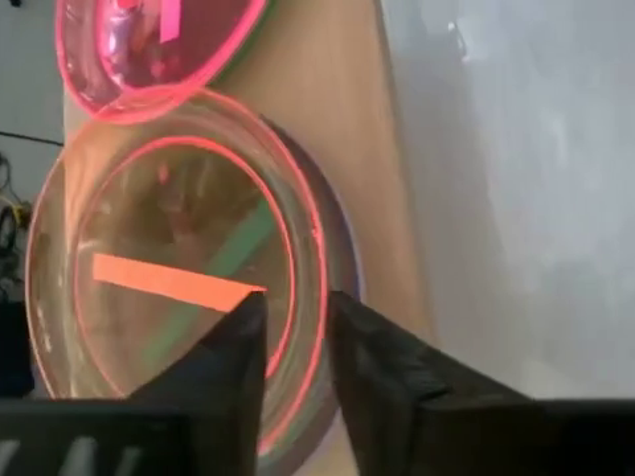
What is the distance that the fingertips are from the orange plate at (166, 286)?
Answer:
Looks like 3.9 in.
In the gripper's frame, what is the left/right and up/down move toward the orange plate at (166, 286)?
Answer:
Move the gripper 2.1 in left and 1.2 in down.
